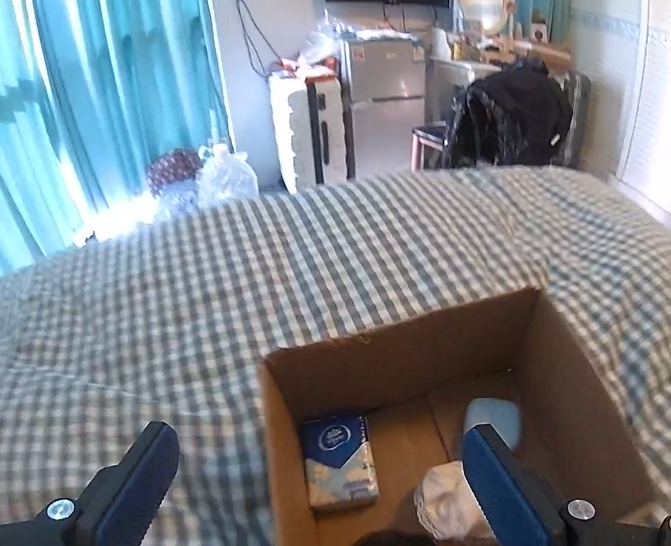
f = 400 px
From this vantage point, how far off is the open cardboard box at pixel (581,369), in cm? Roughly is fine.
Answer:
Around 23 cm.
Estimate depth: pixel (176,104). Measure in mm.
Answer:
Maybe 1927 mm.
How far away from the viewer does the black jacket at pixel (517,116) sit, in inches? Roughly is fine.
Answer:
Depth: 45 in.
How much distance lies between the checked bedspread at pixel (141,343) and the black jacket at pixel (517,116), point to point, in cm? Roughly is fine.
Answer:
About 125 cm, straight-line.
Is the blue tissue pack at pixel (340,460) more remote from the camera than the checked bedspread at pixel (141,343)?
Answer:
No
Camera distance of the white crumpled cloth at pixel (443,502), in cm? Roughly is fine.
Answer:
Depth: 24 cm.
